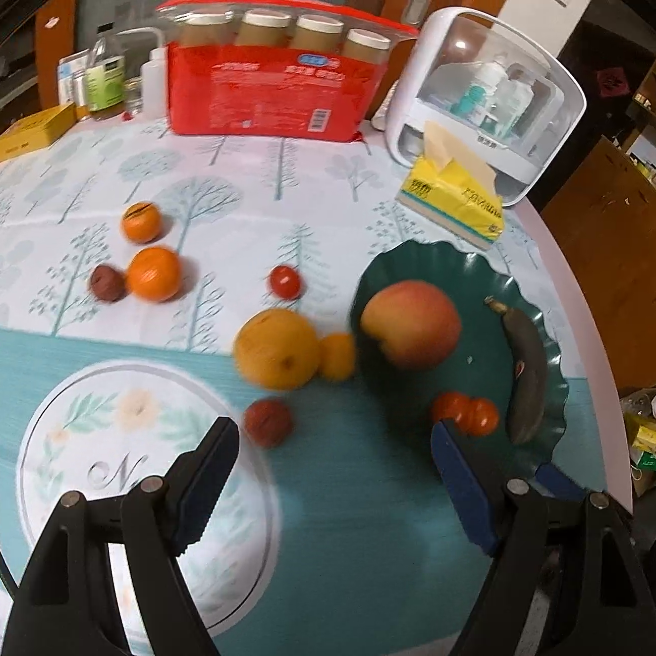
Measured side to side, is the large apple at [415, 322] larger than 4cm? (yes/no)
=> Yes
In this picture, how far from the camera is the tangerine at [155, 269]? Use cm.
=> ~19.2cm
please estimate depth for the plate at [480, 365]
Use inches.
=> ~10.2in
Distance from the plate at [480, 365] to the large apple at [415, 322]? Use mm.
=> ~114mm
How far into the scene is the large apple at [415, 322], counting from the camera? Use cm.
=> ~19.0cm
